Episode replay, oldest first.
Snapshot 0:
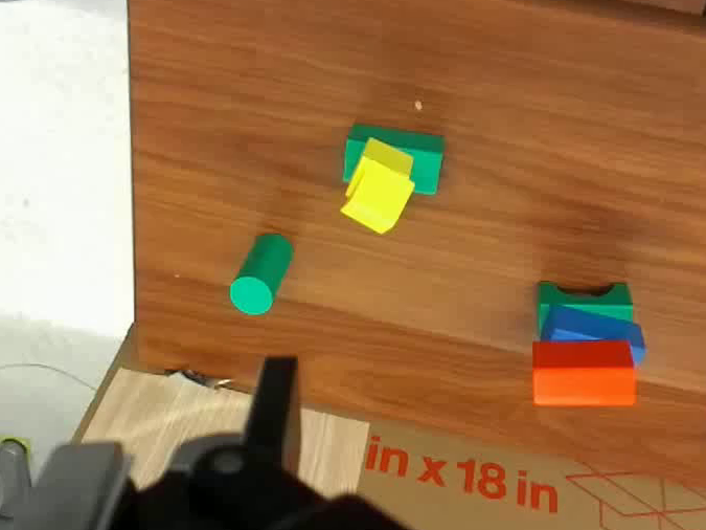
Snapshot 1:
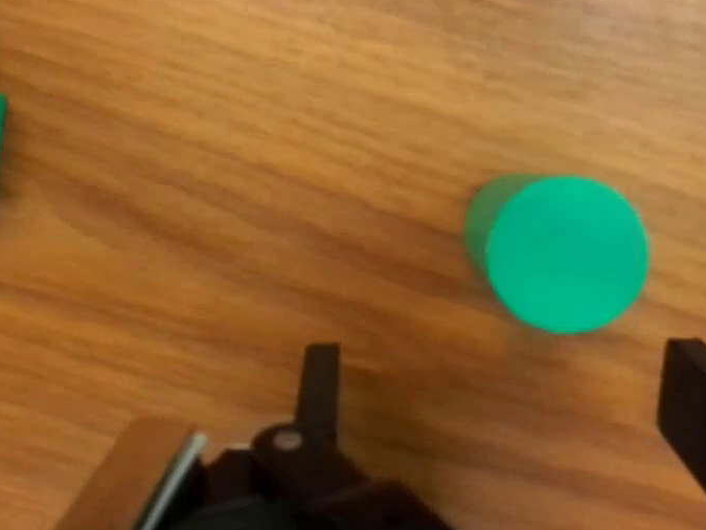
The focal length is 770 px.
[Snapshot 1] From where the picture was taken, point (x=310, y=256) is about 216 mm away.
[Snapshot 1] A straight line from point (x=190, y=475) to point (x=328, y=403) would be 31 mm long.
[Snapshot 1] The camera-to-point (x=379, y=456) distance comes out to 221 mm.
